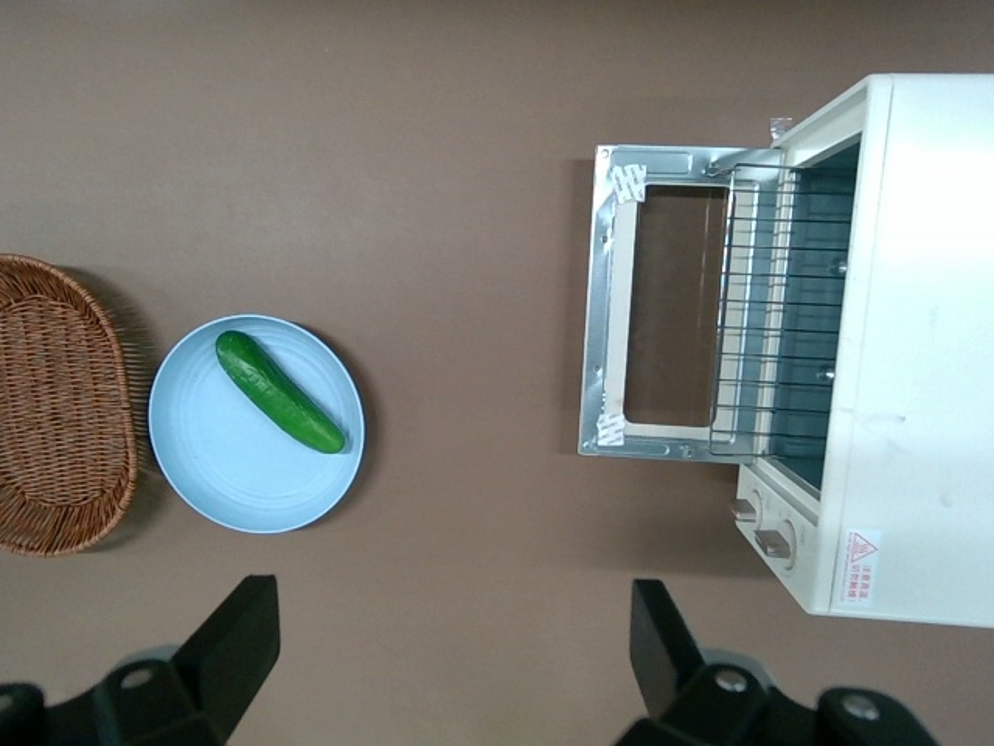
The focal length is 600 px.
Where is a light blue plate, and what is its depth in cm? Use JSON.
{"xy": [194, 465], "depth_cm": 62.2}
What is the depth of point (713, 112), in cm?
56.8
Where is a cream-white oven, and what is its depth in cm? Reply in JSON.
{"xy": [917, 311], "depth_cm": 37.6}
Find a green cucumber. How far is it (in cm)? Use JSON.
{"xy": [278, 393], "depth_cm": 57.9}
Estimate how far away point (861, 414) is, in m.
0.39
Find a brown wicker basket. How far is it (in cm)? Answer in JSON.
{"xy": [55, 411], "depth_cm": 62.7}
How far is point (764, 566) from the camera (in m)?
0.62
